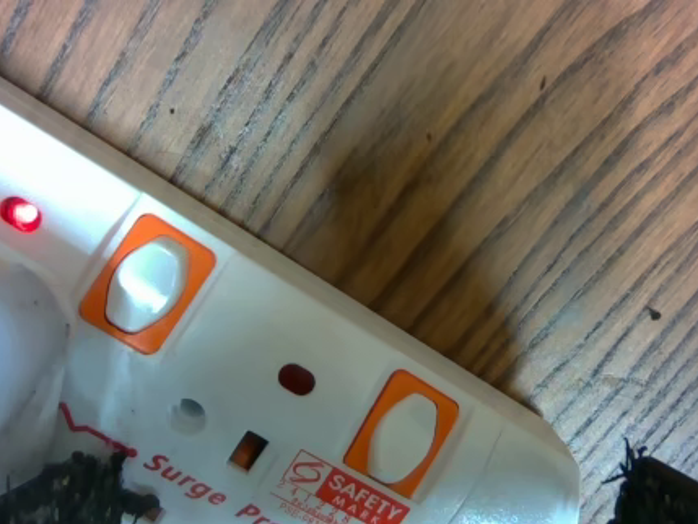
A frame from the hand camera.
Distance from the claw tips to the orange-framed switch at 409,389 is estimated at 2 cm.
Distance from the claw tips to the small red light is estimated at 8 cm.
